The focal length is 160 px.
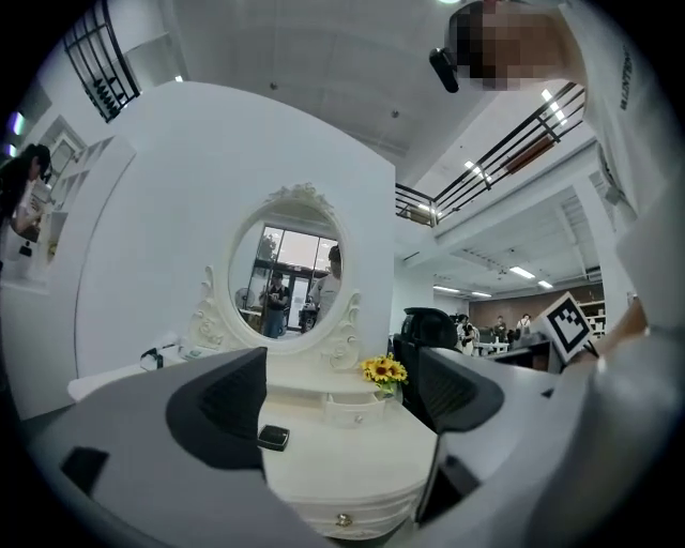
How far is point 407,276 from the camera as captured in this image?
3829mm

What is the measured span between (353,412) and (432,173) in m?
5.71

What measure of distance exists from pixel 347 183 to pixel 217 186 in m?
0.64

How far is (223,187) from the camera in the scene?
1.956 ft

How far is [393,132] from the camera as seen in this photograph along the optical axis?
136.49 inches

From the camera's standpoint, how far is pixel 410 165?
4.11 m

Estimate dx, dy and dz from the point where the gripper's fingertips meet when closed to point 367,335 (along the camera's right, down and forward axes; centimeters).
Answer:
(9.0, 21.2, 54.4)

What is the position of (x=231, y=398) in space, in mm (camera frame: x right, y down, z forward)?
(-63, 70, 65)

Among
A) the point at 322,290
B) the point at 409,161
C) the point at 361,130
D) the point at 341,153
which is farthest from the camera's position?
the point at 409,161

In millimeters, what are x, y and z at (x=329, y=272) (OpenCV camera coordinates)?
(-65, -3, 673)

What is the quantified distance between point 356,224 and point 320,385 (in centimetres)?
67.2

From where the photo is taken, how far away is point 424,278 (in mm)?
3963

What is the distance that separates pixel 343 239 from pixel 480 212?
2.54 metres

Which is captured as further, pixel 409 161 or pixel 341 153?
pixel 409 161

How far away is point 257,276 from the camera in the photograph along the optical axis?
0.60 meters

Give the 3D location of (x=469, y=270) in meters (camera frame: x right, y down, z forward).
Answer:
(3.214, -0.071, 3.561)

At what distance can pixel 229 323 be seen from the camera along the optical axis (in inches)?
19.35

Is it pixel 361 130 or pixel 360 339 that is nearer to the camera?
pixel 360 339

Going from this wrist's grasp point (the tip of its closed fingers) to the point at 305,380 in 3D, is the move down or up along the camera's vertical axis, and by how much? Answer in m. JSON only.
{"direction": "down", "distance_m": 0.294}

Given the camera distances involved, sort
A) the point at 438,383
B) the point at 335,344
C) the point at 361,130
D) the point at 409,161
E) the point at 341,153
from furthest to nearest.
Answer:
the point at 409,161 > the point at 361,130 > the point at 341,153 > the point at 335,344 > the point at 438,383

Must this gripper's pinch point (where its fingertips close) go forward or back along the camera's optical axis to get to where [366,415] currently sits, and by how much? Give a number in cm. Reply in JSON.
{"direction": "forward", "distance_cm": 25.1}

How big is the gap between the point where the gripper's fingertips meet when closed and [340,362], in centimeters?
53.9

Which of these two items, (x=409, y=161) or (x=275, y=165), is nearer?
(x=275, y=165)

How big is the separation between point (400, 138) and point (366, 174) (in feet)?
14.71

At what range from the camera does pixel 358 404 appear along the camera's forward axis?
0.44 meters

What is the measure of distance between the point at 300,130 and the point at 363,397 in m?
1.39

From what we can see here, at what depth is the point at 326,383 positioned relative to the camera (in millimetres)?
457
